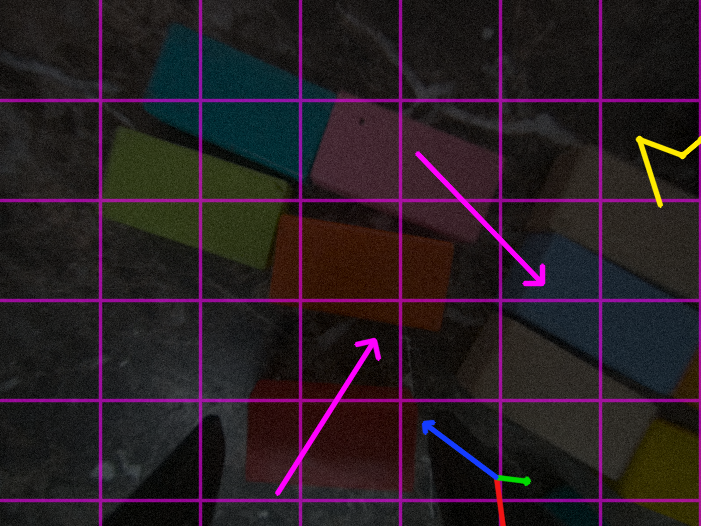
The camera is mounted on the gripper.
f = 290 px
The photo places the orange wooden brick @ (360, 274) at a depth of 100 millimeters.
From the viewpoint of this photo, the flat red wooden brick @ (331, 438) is 103 millimeters away.
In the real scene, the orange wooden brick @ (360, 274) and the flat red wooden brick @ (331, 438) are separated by 54 millimeters, point to point.
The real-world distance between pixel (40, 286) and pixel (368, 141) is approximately 139 millimeters.
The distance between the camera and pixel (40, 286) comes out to 109 millimeters.
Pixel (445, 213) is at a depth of 101 millimeters.
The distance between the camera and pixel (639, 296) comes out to 107 millimeters.
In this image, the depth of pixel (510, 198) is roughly 118 millimeters.
